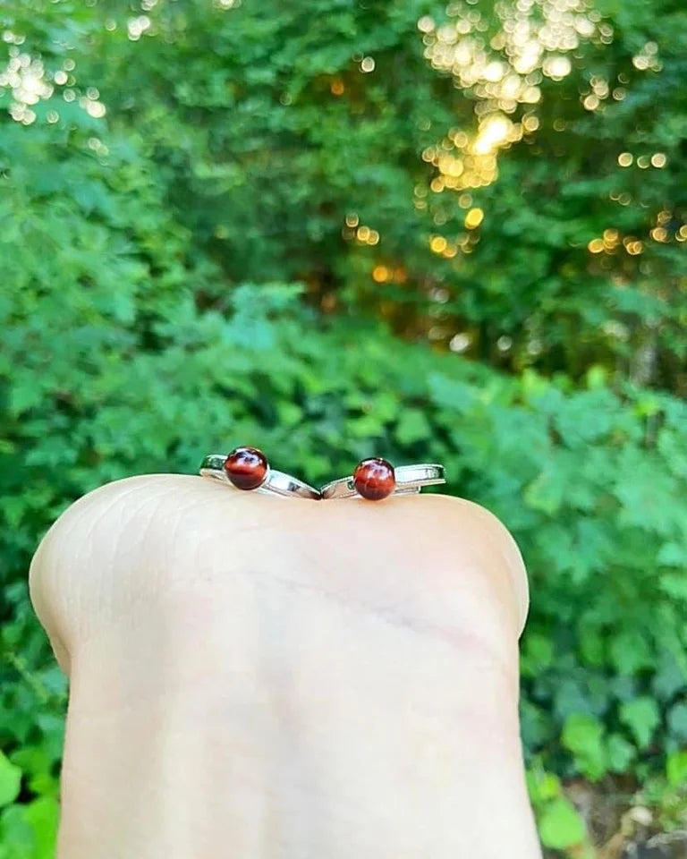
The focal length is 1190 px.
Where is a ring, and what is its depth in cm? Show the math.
Pixel: (384, 480)
Endpoints: (320, 489), (443, 472)
Apparent size = √((443 - 320)² + (489 - 472)²) = 124 px
Physical size ≈ 1.9 cm
Distance = focal length · physical size / apparent size = 1190 · 1.9 / 124 = 18.2 cm
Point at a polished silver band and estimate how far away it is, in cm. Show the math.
Pixel: (402, 481)
Endpoints: (321, 491), (443, 473)
Apparent size = √((443 - 321)² + (491 - 473)²) = 123 px
Physical size ≈ 1.9 cm
Distance = focal length · physical size / apparent size = 1190 · 1.9 / 123 = 18.4 cm
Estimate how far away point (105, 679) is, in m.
0.171
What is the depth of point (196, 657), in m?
0.167
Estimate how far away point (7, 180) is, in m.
0.242
